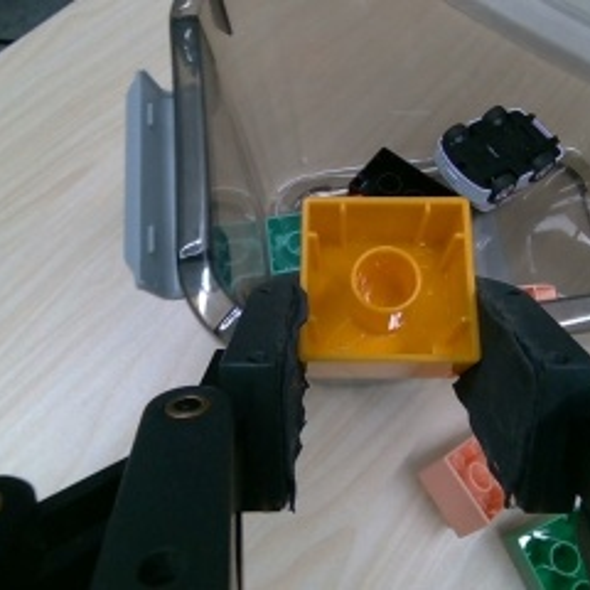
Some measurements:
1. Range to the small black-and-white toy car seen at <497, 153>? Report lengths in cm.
Estimated at 26.7 cm.
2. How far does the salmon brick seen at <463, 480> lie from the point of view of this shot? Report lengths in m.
Maybe 0.228 m.
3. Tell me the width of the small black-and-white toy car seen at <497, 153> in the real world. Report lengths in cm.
About 4.5 cm, judging by the image.
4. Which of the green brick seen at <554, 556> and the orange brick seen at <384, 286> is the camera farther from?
My answer is the green brick.
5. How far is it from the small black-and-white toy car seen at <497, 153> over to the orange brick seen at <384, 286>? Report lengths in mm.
Looks like 176 mm.
